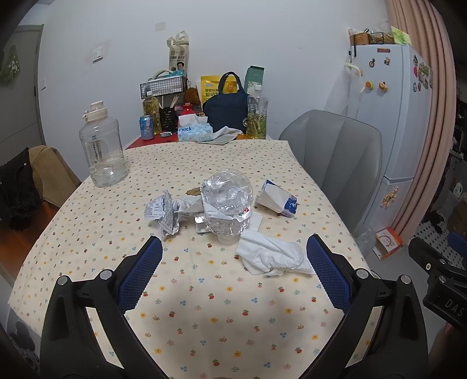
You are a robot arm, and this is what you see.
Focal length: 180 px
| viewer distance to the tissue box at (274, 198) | 29.1 cm |
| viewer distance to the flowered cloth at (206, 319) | 16.4 cm |
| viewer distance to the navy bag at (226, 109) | 73.6 cm |
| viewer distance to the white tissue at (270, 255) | 20.4 cm |
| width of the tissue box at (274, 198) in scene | 4.1 cm |
